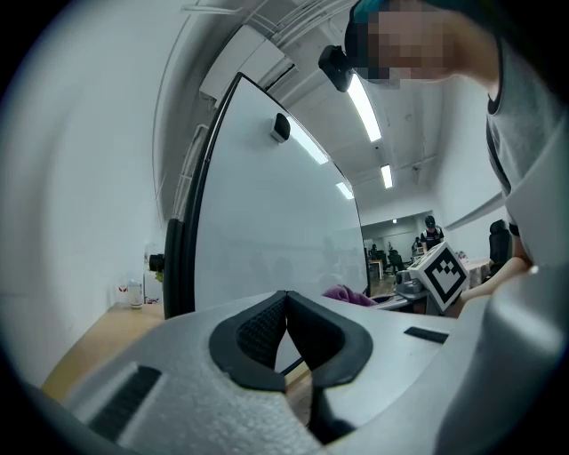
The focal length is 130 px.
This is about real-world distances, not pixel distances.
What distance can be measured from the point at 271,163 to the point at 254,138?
8.1 cm

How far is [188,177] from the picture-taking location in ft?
7.816

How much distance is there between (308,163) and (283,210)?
30.9 centimetres

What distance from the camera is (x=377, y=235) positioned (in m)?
5.059

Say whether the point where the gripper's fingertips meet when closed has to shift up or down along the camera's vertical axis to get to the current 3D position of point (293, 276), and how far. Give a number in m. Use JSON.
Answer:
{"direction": "down", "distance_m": 0.073}

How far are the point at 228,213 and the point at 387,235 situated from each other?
6298 mm

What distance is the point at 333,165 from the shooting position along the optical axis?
836 millimetres

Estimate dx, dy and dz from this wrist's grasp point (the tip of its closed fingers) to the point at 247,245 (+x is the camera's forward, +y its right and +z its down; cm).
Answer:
(12.5, -7.5, -1.5)

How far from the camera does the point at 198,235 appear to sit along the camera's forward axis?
173 mm

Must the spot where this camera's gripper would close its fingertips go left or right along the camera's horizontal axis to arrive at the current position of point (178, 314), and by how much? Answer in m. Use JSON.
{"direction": "left", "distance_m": 0.137}

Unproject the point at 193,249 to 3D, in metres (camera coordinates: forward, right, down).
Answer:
(0.160, -0.124, 0.033)

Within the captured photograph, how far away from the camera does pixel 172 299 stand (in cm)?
11.9

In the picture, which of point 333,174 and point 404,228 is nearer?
point 333,174

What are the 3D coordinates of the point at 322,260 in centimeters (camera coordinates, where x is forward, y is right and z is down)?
(43.3, 12.6, 12.2)

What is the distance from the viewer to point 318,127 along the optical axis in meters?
2.266

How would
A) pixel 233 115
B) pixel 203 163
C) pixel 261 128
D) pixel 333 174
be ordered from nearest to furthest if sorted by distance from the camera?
pixel 203 163 → pixel 233 115 → pixel 261 128 → pixel 333 174

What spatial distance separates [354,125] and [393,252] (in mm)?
3442

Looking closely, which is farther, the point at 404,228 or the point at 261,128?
the point at 404,228

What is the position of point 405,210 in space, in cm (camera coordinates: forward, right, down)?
(382.4, 433.6, -52.3)

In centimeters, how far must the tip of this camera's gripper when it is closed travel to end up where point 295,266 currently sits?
22.0

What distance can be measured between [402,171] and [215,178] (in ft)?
16.196

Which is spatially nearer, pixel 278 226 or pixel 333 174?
pixel 278 226

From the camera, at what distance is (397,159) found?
2745mm

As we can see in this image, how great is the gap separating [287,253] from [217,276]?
16.9 centimetres

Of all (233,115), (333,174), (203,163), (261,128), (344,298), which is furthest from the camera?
(333,174)

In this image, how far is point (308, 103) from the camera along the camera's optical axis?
69.96 inches

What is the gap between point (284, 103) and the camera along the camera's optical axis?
1782 millimetres
